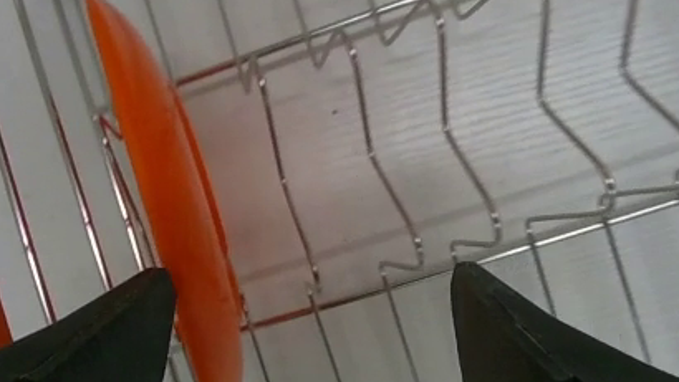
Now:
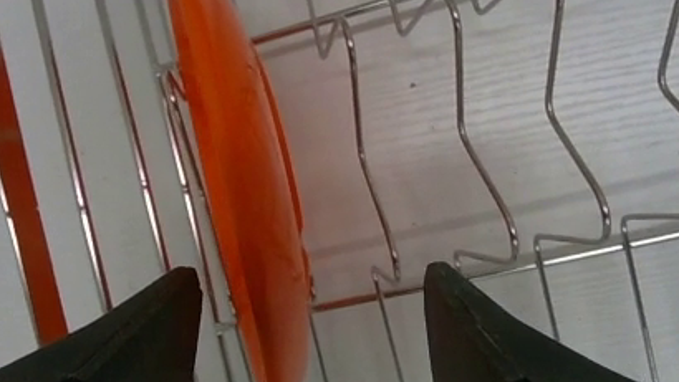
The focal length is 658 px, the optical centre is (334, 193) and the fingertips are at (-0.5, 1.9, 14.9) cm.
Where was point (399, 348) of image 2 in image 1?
[338, 357]
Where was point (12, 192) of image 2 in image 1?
out of view
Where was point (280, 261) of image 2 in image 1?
[207, 284]
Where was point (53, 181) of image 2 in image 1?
out of view
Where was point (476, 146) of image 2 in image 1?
[385, 167]
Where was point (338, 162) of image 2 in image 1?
[264, 189]
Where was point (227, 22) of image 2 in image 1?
[145, 67]
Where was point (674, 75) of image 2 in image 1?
[568, 89]
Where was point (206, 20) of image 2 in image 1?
[124, 67]
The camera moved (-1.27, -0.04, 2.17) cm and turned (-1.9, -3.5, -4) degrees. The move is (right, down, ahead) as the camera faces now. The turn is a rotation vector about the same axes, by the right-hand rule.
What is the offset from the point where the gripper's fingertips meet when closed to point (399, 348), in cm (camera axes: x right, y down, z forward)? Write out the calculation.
Same point in image 1: (338, 357)
Lens distortion: small
Without the rotation = (338, 357) rotated by (1.9, 3.5, 4) degrees = (367, 336)
Parallax in x = 367 - 399 = -32 px
Pixels from centre = 367 - 334 = 33 px
Depth = (focal length * move right - pixels from centre * move ahead) / parallax = (658 * (-1.27) - 33 * 2.17) / (-32) = (-835.66 - 71.61) / (-32) = -907.27 / (-32) = 28.4 cm
Right of the camera = (x - centre x) * depth / focal length = (399 - 334) * 28.4 / 658 = 2.8 cm
Down from the camera = (y - centre y) * depth / focal length = (348 - 193) * 28.4 / 658 = 6.7 cm
Offset = (right, down, depth) - fingertips = (2.8, 6.7, 28.4) - (-0.5, 1.9, 14.9) = (3.3, 4.8, 13.5) cm
Is that point where the fingertips would close? no
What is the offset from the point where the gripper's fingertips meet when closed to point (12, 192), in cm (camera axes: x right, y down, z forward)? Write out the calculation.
Same point in image 1: out of view, so can't triangulate
Depth: about 18.9 cm
Right of the camera = (x - centre x) * depth / focal length = (12 - 334) * 18.9 / 658 = -9.2 cm
Down from the camera = (y - centre y) * depth / focal length = (192 - 193) * 18.9 / 658 = 0.0 cm
Offset = (right, down, depth) - fingertips = (-9.2, 0.0, 18.9) - (-0.5, 1.9, 14.9) = (-8.7, -1.9, 4.0) cm
Is that point where the fingertips would close? no
